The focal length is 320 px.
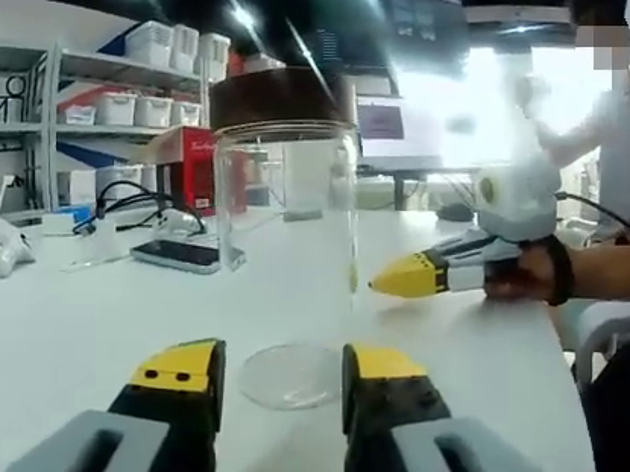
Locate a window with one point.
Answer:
[494,111]

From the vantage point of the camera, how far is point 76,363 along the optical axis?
17.4 centimetres

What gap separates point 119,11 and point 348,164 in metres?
3.34

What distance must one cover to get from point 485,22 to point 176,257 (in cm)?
426.9

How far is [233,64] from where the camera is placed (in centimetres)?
311.7

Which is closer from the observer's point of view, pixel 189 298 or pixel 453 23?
pixel 189 298

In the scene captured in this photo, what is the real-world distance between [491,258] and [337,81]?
0.20 meters

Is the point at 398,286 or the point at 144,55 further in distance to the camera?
the point at 144,55

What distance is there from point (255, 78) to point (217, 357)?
0.12 meters

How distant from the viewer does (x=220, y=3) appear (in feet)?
8.65

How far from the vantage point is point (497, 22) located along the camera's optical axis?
2.87 m

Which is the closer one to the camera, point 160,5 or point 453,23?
point 453,23

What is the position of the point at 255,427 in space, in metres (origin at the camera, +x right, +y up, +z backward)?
(-0.028, -0.104, -0.150)

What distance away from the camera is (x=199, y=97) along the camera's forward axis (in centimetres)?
247.0

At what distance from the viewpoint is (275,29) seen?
10.902 feet

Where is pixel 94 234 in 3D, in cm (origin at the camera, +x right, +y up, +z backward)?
(-34.2, -0.4, -41.9)

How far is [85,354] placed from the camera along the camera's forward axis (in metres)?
0.19

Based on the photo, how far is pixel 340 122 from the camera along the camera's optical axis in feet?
0.49
